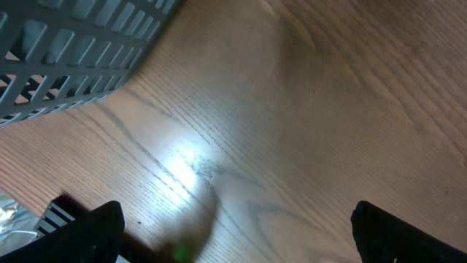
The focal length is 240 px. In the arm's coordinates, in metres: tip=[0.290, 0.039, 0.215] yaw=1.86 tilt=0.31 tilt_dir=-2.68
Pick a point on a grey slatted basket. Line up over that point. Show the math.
Grey slatted basket: at (76, 43)
Spot straight below the gripper: (243, 131)
Gap right in the image ≈ -0.116 m
Gap up in the image ≈ 0.084 m
Image right, in the arm's axes = (cos(yaw), sin(yaw)) = (cos(1.86), sin(1.86)) = (-0.285, 0.958)
Image up, in the arm's axes = (-sin(yaw), cos(yaw)) = (-0.958, -0.285)
Move = gap right × image right + gap up × image up = -0.116 × (-0.285, 0.958) + 0.084 × (-0.958, -0.285) = (-0.047, -0.135) m
New position = tip + move = (0.290, 0.039) + (-0.047, -0.135) = (0.243, -0.096) m
Length of the move = √((-0.047)² + (-0.135)²) = 0.143 m
Already lined up (within 0.02 m)? 0.143 ≥ 0.02, so no
